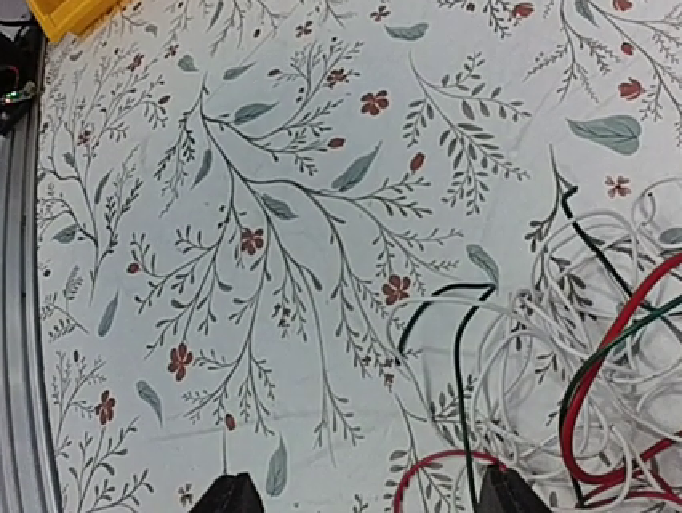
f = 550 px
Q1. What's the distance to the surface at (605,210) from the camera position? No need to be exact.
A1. Maybe 20 centimeters.

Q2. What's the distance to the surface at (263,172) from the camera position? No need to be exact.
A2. Maybe 29 centimeters.

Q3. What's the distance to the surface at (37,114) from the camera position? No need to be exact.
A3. Maybe 49 centimeters.

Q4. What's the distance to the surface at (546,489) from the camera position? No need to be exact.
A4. Maybe 17 centimeters.

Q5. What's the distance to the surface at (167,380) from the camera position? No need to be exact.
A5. Maybe 27 centimeters.

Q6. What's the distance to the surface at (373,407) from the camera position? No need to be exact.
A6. Maybe 22 centimeters.

